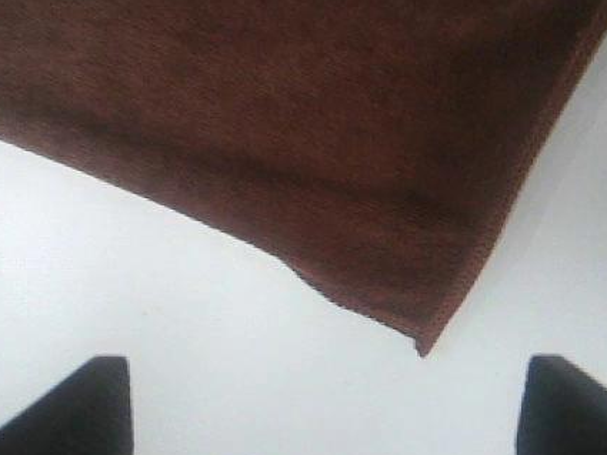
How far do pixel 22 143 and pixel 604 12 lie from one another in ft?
0.638

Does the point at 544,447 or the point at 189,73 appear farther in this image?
the point at 189,73

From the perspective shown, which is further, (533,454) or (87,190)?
(87,190)

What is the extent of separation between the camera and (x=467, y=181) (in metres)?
0.228

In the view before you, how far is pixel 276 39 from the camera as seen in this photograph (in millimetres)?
223

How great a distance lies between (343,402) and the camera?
0.267 m

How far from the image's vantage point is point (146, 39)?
0.761 feet

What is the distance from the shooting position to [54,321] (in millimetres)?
282

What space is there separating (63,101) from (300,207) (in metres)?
0.088

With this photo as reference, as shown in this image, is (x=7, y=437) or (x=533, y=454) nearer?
(x=7, y=437)

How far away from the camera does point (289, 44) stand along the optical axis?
22.3cm

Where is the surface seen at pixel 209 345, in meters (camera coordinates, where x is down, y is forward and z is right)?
(0.045, 0.271, -0.035)

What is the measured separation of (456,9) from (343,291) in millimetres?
101

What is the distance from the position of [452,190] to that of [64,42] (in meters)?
0.136

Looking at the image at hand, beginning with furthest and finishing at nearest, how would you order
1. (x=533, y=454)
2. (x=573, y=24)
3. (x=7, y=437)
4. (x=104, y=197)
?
(x=104, y=197)
(x=573, y=24)
(x=533, y=454)
(x=7, y=437)

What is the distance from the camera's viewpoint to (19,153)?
0.261 m

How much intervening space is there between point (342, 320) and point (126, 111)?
104 millimetres

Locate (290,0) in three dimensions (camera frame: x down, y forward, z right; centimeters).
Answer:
(-6.9, 21.8, -0.4)

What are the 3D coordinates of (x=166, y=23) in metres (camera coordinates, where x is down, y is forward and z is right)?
(-0.065, 0.229, -0.043)

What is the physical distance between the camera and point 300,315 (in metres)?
0.259

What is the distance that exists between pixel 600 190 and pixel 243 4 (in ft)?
0.410

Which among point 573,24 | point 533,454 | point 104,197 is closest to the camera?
point 533,454

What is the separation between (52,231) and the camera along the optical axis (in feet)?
0.882
